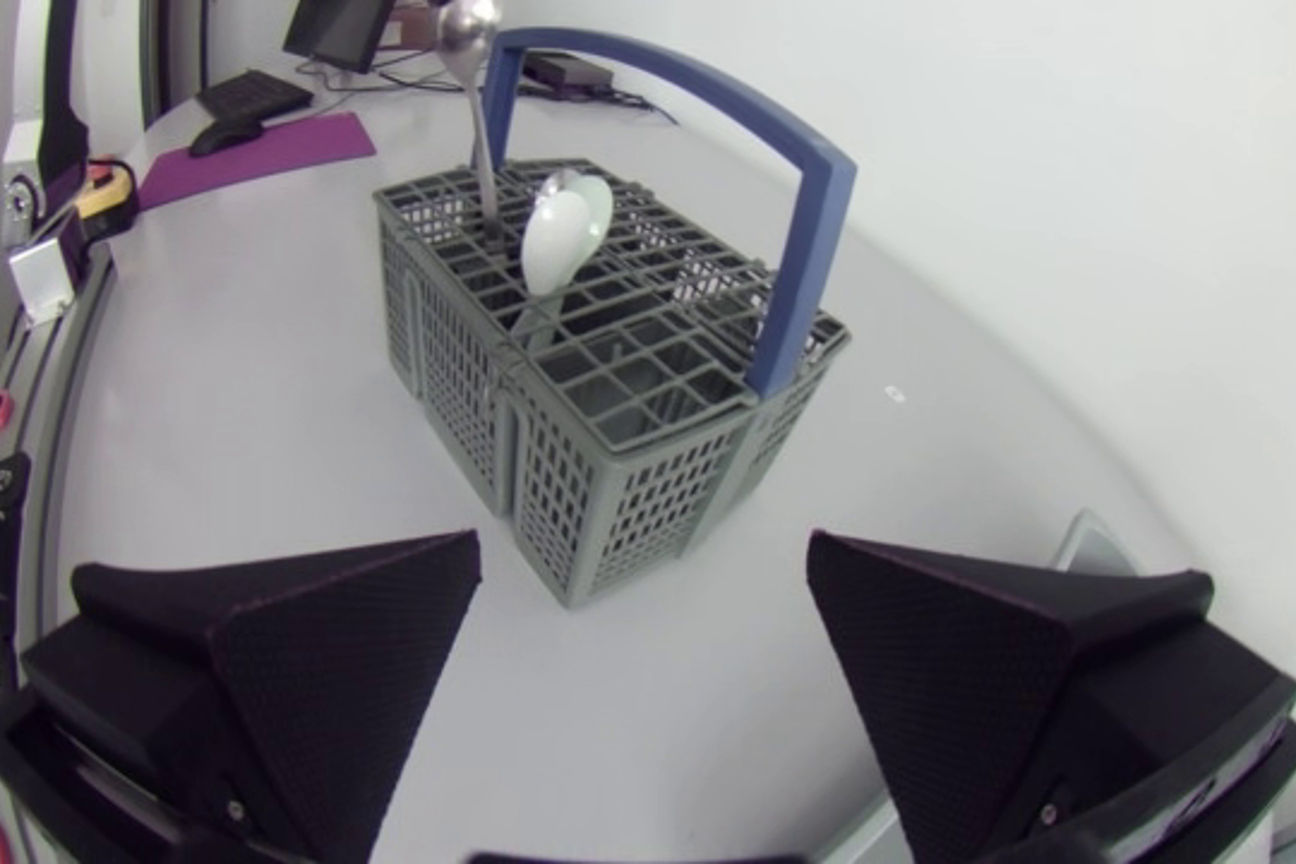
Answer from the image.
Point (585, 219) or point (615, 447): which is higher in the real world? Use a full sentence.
Of point (585, 219) and point (615, 447), point (585, 219) is higher.
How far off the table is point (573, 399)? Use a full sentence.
Measured up from the table, point (573, 399) is at 118 mm.
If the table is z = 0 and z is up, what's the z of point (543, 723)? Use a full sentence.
Point (543, 723) is 0 mm above the table.
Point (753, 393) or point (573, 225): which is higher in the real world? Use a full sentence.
The one that's higher is point (573, 225).
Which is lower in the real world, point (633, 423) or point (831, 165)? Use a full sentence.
The one that's lower is point (633, 423).
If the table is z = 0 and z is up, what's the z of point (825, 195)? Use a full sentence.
Measured up from the table, point (825, 195) is at 196 mm.
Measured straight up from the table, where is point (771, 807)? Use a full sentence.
Point (771, 807) is 0 mm above the table.
